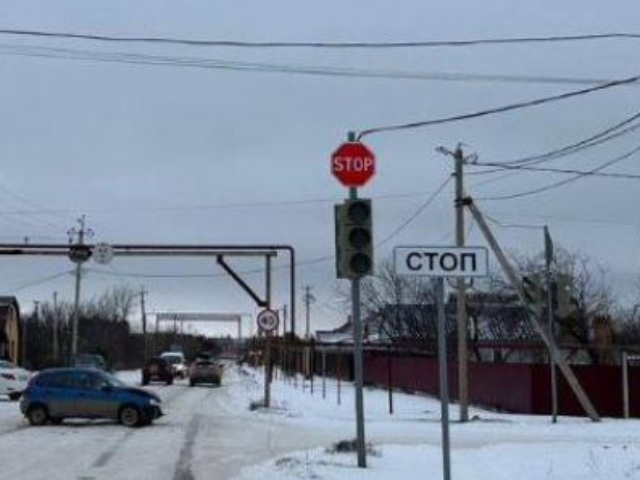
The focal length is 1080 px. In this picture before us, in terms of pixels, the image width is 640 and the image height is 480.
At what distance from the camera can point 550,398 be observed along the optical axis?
1171 inches

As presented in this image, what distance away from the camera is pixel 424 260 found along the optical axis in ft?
35.8

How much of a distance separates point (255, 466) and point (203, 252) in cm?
2477

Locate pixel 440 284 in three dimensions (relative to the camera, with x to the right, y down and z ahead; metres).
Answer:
(1.26, 0.46, 11.11)

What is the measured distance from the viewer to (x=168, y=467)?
54.8ft

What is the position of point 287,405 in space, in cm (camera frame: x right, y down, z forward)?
(-110, 573, 3733)

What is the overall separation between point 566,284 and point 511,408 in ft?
22.3

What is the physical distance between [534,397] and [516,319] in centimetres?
3218

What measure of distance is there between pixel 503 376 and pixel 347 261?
1913cm

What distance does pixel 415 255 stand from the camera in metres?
11.0

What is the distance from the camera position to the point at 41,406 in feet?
90.3

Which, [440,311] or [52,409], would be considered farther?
[52,409]

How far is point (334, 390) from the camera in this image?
171 feet

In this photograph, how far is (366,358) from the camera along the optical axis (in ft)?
177

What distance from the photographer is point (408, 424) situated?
91.1 ft

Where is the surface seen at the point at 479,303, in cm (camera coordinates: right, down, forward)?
(917, 366, 6134)

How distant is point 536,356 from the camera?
41377 millimetres

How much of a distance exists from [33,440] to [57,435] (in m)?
1.64

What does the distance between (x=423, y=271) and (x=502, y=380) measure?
2223cm
